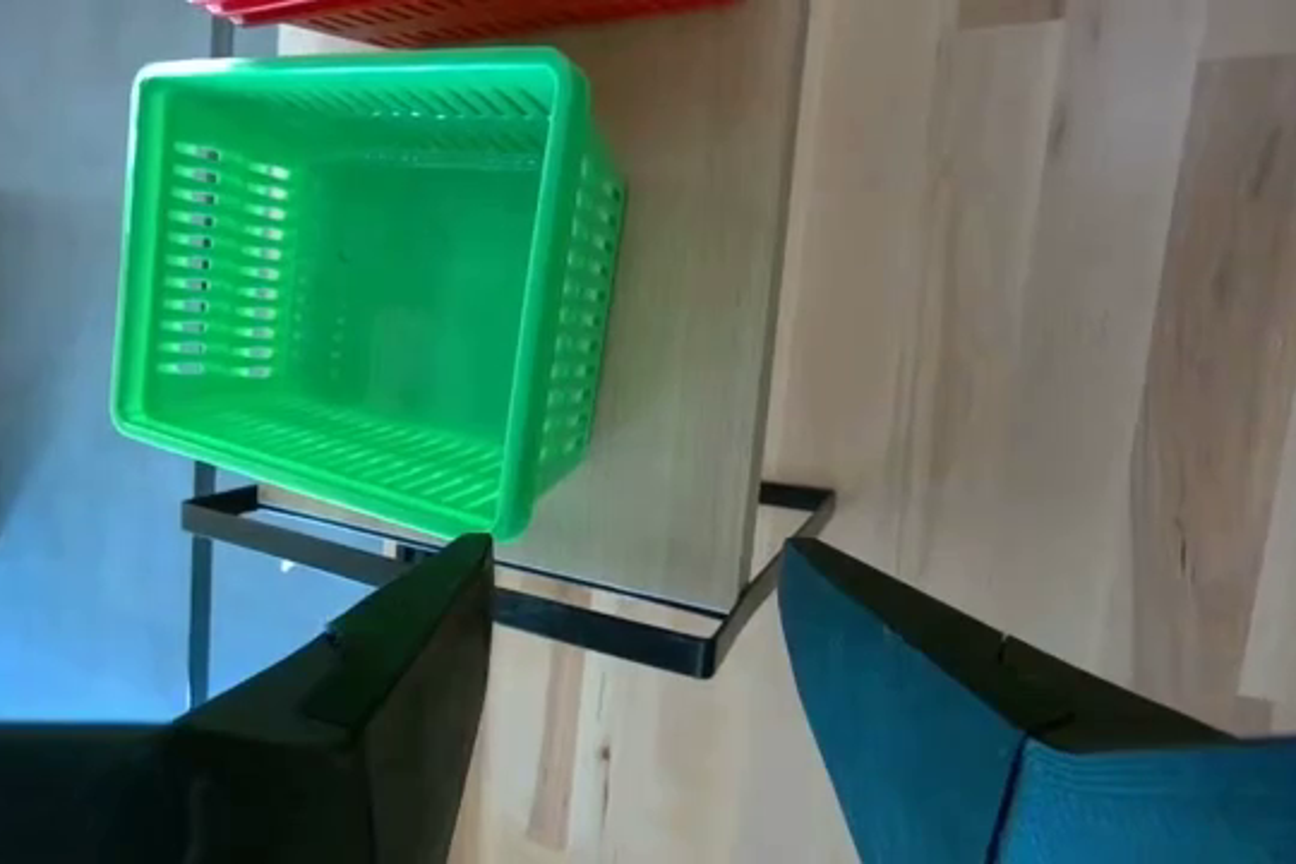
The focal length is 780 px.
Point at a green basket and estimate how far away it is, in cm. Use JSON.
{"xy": [370, 236], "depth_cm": 26.6}
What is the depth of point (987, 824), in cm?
6.3
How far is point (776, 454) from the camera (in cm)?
36.0
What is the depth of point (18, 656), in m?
2.363
